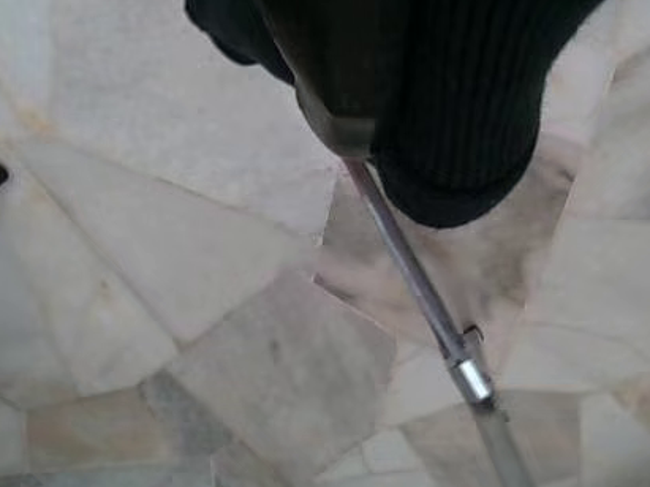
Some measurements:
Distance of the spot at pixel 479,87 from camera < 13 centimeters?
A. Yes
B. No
A.
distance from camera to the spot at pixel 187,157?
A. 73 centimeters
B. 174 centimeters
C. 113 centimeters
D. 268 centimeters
A.
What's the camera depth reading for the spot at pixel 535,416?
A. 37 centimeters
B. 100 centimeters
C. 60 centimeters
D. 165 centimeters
B.
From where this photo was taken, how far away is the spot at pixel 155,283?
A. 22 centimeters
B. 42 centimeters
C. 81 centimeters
C.
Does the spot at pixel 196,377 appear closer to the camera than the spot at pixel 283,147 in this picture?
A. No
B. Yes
A.
